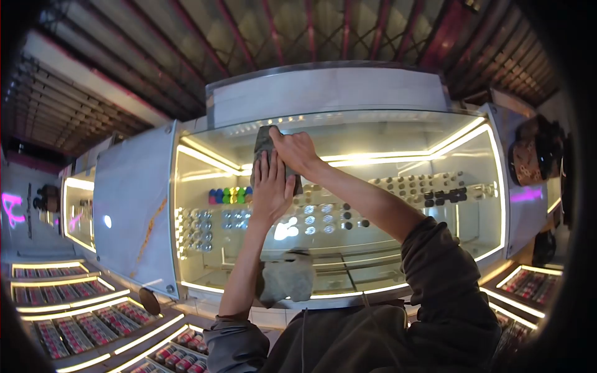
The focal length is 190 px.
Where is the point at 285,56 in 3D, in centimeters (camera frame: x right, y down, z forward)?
(1.9, -65.9, 85.5)

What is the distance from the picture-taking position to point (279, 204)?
1.338ft

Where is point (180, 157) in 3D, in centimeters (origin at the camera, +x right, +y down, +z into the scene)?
(-44.2, -10.5, 74.9)

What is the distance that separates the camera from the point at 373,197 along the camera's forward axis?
32.7cm

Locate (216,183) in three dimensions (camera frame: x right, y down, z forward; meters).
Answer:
(-0.297, 0.008, 0.826)

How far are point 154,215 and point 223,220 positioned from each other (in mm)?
220

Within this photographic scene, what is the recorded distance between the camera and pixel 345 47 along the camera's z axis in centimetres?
73.8

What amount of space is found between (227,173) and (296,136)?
2.103ft

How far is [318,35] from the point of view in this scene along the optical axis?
69.3 cm

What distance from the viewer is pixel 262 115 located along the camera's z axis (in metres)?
0.74

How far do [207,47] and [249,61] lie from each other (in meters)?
0.25

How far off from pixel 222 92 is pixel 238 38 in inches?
12.12

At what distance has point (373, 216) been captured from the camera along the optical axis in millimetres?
328

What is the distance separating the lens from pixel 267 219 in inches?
15.76

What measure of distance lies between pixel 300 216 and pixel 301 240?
354mm

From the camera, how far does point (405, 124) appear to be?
0.85 metres

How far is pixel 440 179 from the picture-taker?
59.4 cm
